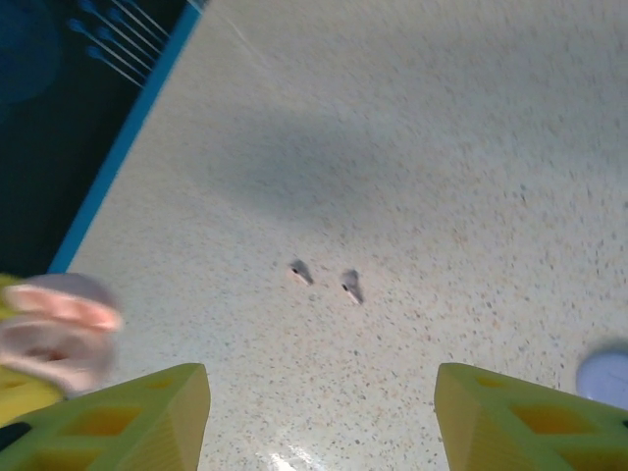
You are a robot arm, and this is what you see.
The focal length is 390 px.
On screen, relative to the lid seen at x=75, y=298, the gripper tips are lower.
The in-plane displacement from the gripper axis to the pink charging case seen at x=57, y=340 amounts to 0.11 m left and 0.04 m down.
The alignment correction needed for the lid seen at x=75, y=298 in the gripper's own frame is 0.10 m left and 0.02 m down.
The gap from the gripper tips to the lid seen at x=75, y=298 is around 0.12 m.
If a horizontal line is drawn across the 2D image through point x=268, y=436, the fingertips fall above it.
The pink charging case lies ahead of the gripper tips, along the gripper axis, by 0.06 m.
